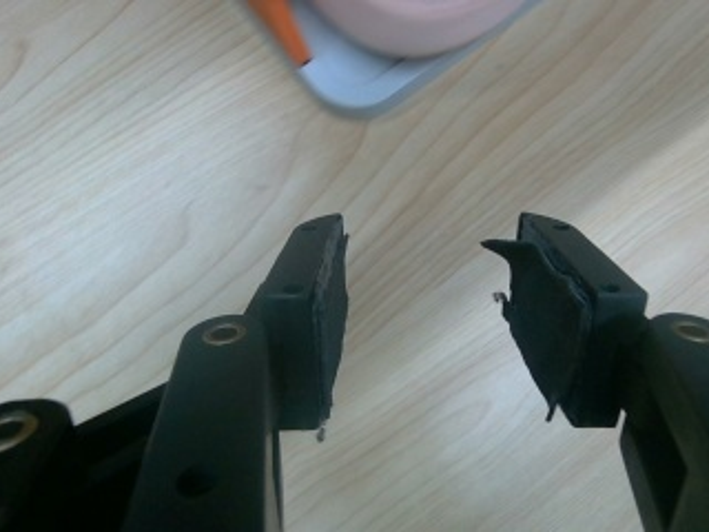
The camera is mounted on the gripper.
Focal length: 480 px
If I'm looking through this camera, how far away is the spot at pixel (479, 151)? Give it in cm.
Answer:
19.7 centimeters
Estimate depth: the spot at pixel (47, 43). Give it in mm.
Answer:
207 millimeters
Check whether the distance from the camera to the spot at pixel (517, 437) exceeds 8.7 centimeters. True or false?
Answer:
True
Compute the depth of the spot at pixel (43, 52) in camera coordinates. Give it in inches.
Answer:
8.1 inches
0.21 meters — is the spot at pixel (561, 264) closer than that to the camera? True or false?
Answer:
True
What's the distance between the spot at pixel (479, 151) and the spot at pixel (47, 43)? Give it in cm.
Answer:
18.2 centimeters
